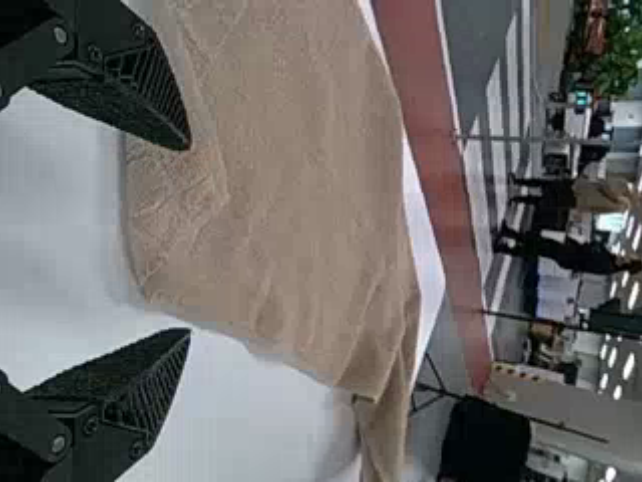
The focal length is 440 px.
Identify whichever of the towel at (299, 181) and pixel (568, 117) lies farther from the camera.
pixel (568, 117)

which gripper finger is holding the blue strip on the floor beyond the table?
The wide strip on the floor beyond the table is red, not blue, and neither finger is holding it.

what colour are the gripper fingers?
Black

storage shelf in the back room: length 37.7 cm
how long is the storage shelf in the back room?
The storage shelf in the back room is 37.7 cm long.

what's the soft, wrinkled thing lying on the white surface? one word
Towel

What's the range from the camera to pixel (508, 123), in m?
approximately 5.32 m

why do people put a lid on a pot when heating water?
A lid traps heat and steam, so the water boils faster.

